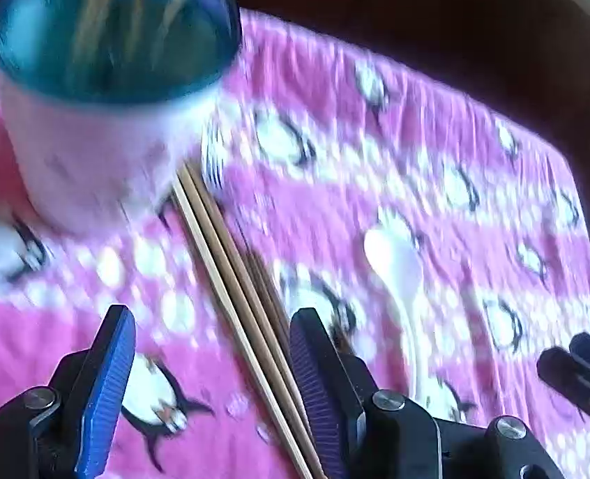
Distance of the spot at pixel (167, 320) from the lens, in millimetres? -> 222 millimetres.
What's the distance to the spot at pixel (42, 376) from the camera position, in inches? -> 6.9 inches.
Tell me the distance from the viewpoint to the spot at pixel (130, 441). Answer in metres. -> 0.179 metres.
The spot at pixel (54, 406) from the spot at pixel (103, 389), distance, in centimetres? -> 1.2 centimetres.
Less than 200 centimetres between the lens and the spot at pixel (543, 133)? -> Yes.
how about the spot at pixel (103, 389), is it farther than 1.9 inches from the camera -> Yes.
